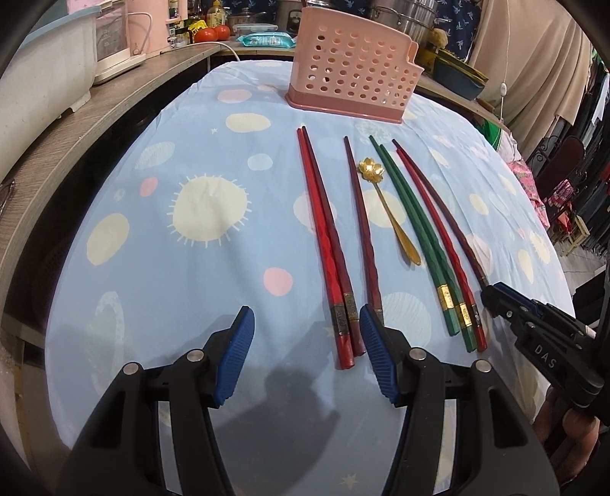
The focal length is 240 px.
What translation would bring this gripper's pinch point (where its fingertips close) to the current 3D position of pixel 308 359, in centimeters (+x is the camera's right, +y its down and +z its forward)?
(0.2, 2.8, -0.9)

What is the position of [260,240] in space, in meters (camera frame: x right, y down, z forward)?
(-0.030, -0.005, 0.158)

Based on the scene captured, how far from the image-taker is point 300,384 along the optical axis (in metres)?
0.11

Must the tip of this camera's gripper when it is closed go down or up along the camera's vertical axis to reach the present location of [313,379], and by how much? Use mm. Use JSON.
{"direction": "down", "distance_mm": 38}

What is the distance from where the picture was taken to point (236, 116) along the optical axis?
0.794 feet

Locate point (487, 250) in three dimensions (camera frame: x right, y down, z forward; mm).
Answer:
(192, 3, 194)

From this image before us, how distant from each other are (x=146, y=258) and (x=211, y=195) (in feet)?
0.23

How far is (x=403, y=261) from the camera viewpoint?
0.553 ft

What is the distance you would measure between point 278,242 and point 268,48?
2.158ft

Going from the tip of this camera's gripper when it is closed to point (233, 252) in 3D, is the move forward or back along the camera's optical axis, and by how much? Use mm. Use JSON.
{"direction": "forward", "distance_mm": 19}

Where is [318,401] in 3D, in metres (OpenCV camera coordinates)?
(0.007, 0.084, 0.108)

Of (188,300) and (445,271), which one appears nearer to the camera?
(188,300)

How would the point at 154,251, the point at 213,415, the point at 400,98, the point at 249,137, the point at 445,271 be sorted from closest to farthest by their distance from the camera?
the point at 213,415 < the point at 154,251 < the point at 445,271 < the point at 249,137 < the point at 400,98

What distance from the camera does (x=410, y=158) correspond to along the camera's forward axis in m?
0.25

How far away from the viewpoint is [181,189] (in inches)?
6.71

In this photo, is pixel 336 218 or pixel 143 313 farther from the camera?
pixel 336 218

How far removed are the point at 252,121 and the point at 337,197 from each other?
14.5cm

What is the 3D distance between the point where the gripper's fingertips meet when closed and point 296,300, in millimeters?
11

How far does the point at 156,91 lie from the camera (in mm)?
268

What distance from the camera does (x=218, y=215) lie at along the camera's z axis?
16.2 cm

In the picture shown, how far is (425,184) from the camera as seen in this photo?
0.23 metres

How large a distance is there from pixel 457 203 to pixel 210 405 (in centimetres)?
28.3

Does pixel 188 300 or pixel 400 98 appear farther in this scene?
pixel 400 98

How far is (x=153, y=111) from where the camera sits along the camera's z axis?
0.989ft

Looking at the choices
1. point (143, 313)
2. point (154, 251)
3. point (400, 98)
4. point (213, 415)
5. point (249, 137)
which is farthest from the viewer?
point (400, 98)

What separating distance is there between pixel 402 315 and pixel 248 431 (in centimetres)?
12.0

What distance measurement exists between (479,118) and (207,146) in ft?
3.47
